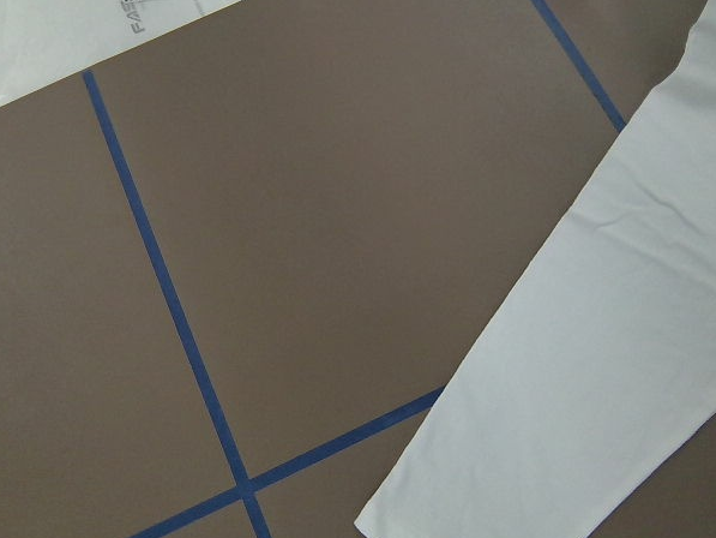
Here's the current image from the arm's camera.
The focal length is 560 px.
What's the distance between the surface at (x=121, y=320) and the surface at (x=643, y=294)? In mm, please.
414

What's the distance from my viewpoint to the surface at (x=198, y=41)? In mm, please.
512

What depth would a depth sensor at the camera report for the surface at (x=643, y=294)? In mm, please.
435

What depth does the camera see the surface at (x=499, y=454) at? In mm, please.
411

Depth reading at the surface at (x=130, y=278)? In mm, please.
460

Report the depth value at the surface at (x=199, y=378). In mm, please.
437

